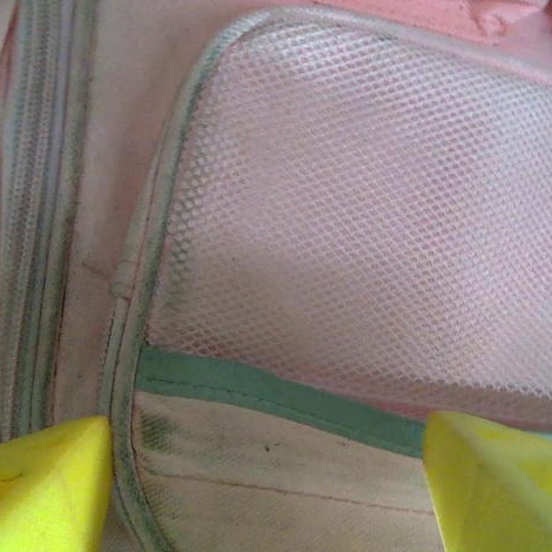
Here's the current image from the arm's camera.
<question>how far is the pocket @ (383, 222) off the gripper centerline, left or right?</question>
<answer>Right by 0.025 meters</answer>
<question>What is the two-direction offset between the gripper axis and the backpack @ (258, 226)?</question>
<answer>Left by 0.002 meters; up by 0.038 meters</answer>
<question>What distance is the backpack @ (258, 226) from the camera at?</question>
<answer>0.096 meters</answer>
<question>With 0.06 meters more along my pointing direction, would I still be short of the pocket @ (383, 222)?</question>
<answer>No</answer>
